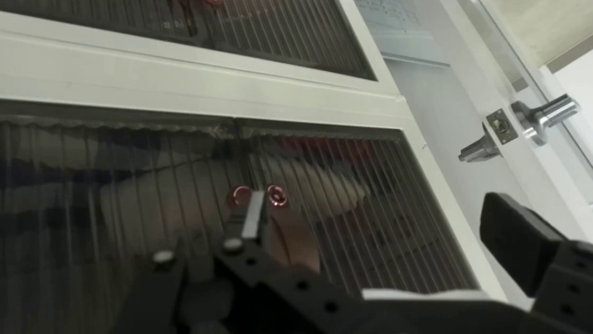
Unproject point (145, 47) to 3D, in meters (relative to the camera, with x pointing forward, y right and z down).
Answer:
(0.273, -0.106, -0.084)

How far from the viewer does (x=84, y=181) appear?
210 mm

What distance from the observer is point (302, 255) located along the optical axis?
0.785 ft

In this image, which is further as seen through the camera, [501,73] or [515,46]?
[515,46]

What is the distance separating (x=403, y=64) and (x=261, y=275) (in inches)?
46.89

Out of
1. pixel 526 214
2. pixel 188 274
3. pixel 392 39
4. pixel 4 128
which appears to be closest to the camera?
pixel 188 274

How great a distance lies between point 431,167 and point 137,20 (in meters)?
0.293

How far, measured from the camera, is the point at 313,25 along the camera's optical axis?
1.334 feet

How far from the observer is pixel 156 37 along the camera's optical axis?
0.932 ft

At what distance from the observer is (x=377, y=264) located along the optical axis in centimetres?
30.3

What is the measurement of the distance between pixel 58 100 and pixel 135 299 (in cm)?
17.7

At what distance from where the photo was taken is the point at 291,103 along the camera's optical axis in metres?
0.334

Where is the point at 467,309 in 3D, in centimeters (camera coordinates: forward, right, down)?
(9.2, 4.1, 3.4)

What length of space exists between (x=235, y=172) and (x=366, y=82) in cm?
20.1

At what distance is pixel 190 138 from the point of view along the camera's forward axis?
26.3cm

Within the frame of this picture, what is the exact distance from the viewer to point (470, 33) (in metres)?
0.744

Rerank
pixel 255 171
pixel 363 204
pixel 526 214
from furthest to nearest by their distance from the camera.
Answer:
pixel 363 204 > pixel 255 171 > pixel 526 214

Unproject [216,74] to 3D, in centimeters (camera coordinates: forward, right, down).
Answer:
(30.1, -6.2, -7.2)

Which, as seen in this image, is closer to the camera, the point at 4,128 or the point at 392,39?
the point at 4,128

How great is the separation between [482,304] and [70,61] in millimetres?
251

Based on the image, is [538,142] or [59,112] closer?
[59,112]

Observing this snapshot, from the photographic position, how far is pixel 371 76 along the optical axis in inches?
16.36

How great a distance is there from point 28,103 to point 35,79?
0.051ft
